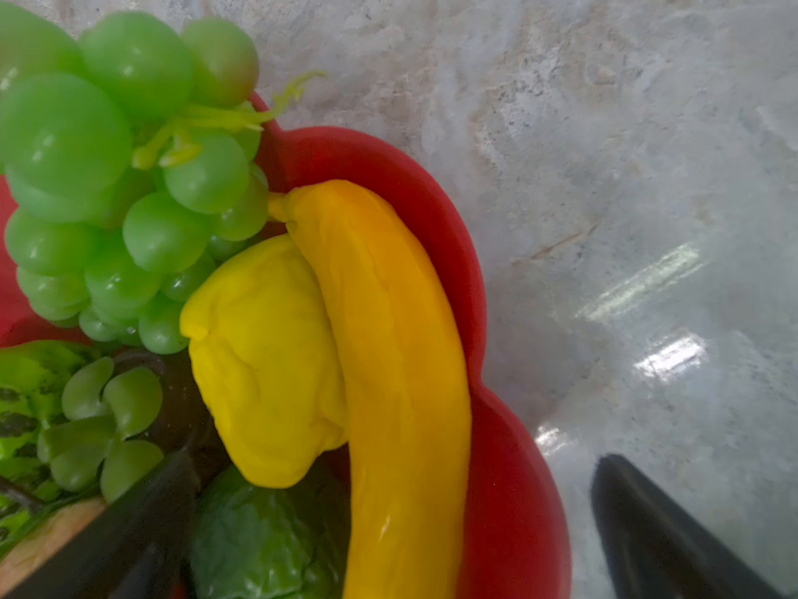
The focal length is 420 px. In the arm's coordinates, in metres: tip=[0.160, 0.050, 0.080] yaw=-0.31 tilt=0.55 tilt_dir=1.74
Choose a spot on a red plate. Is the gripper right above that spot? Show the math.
Red plate: at (516, 576)
Where the gripper would land: (402, 478)
Error right in the image ~ 0.025 m
Error up in the image ~ -0.035 m
Image right, in the arm's axes = (cos(yaw), sin(yaw)) = (cos(-0.31), sin(-0.31)) = (0.952, -0.305)
Image up, in the arm's axes = (-sin(yaw), cos(yaw)) = (0.305, 0.952)
Move = error right * image right + error up * image up = 0.025 * (0.952, -0.305) + (-0.035) * (0.305, 0.952) = (0.013, -0.041) m
New position = tip + move = (0.160, 0.050) + (0.013, -0.041) = (0.173, 0.009) m
Length of the move = sqrt(0.013**2 + (-0.041)**2) = 0.043 m
Lined up (within 0.02 m)? 0.043 >= 0.02, so no
